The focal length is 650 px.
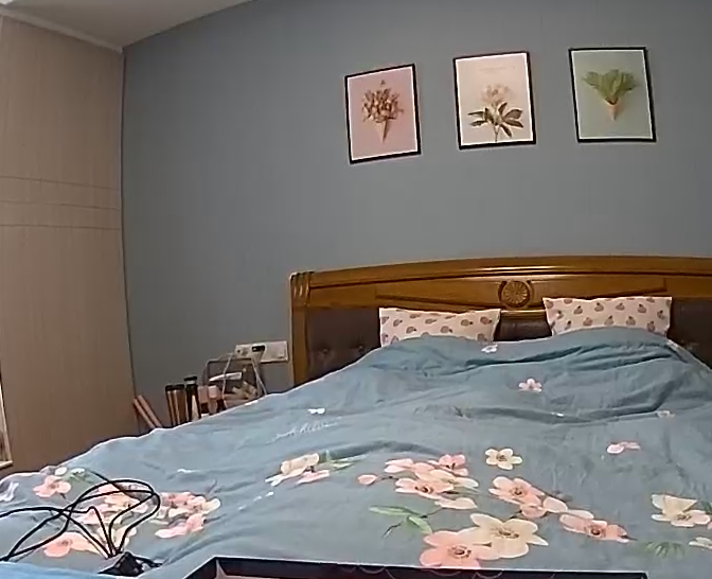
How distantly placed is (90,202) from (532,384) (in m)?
2.173

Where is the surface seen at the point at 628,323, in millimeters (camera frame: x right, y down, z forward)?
(888, 82, 2020)

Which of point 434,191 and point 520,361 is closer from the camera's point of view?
point 520,361

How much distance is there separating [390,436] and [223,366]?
187.3cm

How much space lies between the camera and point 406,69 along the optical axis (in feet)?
8.513

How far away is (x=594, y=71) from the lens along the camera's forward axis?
7.610 ft

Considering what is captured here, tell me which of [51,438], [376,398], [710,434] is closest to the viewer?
[710,434]

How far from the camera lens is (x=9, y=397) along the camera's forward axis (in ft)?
7.711

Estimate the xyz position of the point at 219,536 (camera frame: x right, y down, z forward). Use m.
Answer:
(-0.163, 0.275, 0.703)

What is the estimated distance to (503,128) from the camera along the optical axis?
244.4cm

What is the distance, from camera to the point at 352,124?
2670 millimetres

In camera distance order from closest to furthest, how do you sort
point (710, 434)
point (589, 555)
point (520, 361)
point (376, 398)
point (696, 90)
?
point (589, 555), point (710, 434), point (376, 398), point (520, 361), point (696, 90)

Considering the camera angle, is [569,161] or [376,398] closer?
[376,398]

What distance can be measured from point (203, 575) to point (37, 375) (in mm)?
2433

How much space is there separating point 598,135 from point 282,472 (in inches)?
73.38

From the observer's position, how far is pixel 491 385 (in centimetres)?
173.6

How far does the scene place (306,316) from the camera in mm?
2633

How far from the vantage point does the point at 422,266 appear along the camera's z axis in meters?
2.480

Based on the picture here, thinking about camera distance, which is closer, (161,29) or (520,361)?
(520,361)

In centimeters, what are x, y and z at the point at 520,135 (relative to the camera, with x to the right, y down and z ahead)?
(60.1, -61.8, 241.9)

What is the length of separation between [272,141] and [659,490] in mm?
2302

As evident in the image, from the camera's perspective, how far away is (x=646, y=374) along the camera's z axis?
1739 millimetres

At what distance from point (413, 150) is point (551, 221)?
610 mm
